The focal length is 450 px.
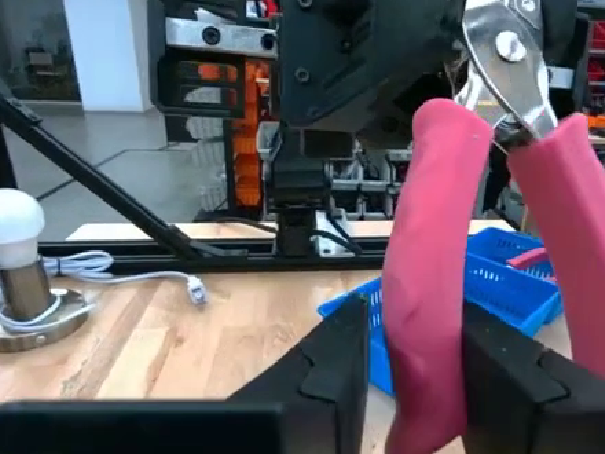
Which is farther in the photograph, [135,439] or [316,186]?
[316,186]

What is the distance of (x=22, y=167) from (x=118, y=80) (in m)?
1.637

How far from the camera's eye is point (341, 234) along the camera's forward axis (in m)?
0.651

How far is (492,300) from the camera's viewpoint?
50.1 cm

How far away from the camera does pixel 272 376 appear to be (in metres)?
0.065

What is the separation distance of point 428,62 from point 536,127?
0.110 feet

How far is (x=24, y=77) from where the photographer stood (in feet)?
17.005

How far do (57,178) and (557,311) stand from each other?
13.242 ft

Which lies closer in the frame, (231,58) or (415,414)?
(415,414)

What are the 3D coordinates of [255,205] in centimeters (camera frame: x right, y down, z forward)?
(-28.1, -13.1, 279.3)

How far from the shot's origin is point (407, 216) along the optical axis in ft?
0.288

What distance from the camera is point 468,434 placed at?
0.263 ft

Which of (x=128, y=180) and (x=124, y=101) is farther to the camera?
(x=124, y=101)

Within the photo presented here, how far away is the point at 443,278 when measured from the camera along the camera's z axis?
0.274 ft

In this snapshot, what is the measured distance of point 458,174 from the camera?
8.7 cm

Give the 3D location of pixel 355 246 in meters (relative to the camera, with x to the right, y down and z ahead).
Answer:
(0.078, 0.029, 0.634)

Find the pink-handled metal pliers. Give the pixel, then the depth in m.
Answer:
(435,259), 0.084 m

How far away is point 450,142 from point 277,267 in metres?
0.546
